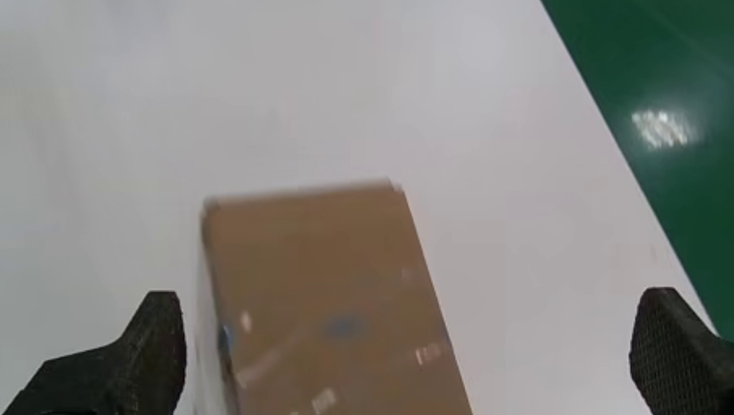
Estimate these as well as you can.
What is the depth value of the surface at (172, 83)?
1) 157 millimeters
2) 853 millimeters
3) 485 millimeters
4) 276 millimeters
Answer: 3
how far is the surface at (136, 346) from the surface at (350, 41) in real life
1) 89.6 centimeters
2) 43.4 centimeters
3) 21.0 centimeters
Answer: 2
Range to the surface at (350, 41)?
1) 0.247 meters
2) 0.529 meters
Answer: 2
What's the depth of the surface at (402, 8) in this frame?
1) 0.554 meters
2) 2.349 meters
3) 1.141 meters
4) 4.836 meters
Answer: 1
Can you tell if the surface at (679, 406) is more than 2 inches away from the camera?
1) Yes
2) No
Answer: 1
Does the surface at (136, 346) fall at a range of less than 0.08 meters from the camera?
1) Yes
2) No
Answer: 2
